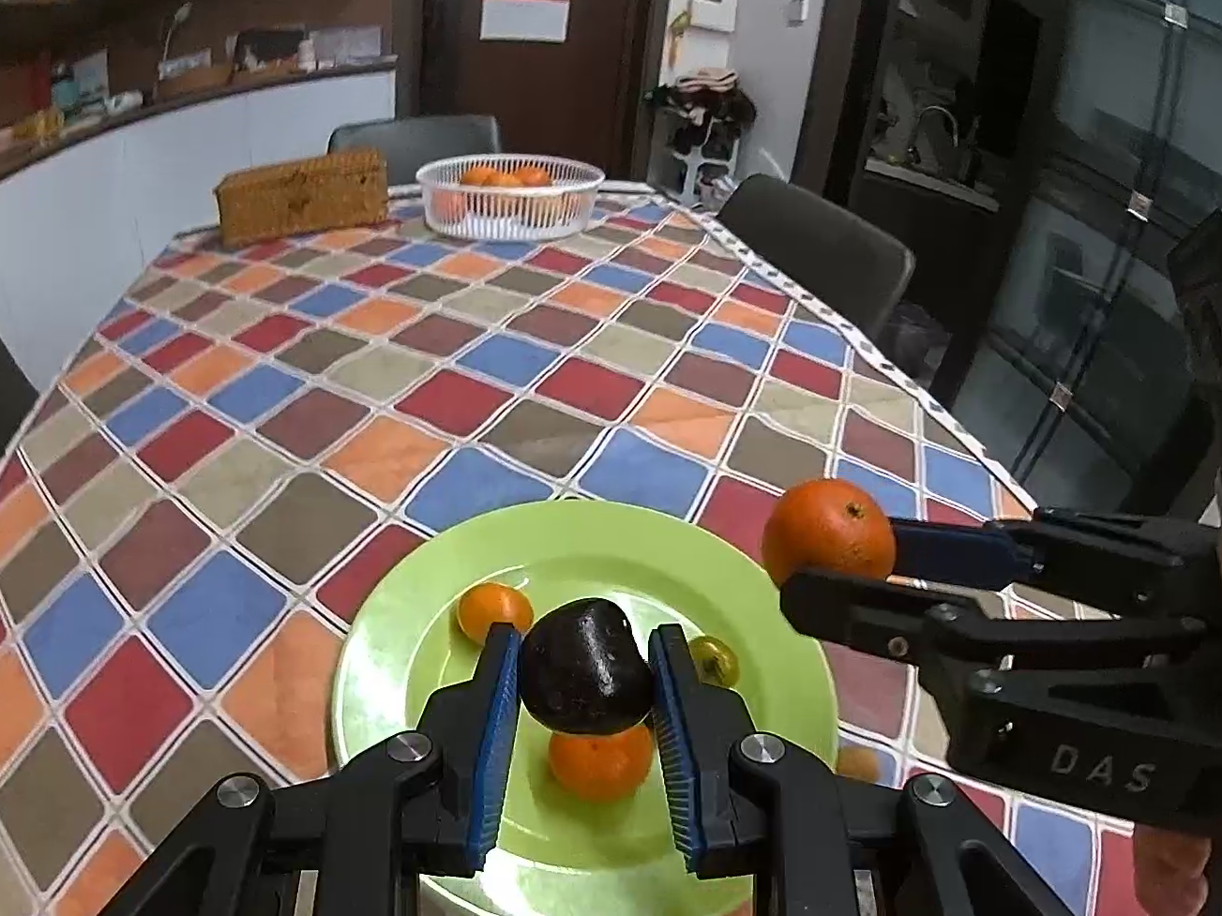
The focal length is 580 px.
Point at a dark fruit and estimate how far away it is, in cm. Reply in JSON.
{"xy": [582, 670], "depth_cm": 10.7}
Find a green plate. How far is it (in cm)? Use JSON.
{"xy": [572, 870], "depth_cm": 18.1}
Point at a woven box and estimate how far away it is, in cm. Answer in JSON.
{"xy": [338, 188], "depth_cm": 67.5}
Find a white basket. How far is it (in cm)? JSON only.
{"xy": [484, 214], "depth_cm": 67.7}
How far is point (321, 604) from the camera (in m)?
0.27
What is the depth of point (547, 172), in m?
0.79
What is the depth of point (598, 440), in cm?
38.9
